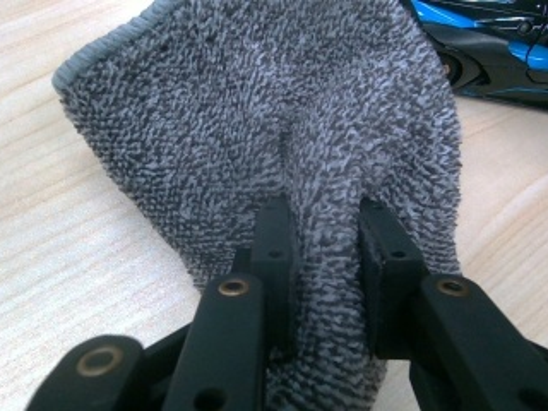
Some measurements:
Guess how far the grey terry cloth at <281, 110> is from the lens. Measure in centimeters. Reply in plain English.
Roughly 9.4 cm.

Which one is farther, camera-wise: pixel <403, 377> or pixel <473, 96>? Reply in plain English.
Pixel <473, 96> is deeper.

Which is the more distant of pixel <225, 31> and pixel <151, 247>? Reply in plain English.
My answer is pixel <151, 247>.

Need depth of pixel <286, 161> from the camera. Measure in centimeters. Reply in plain English.
I'd say 9.2 cm.

More than 18 cm between the camera and pixel <454, 163>?
no

please estimate depth for pixel <55, 136>
Measure in centimeters. Reply in plain English.
It's 13.6 cm away.

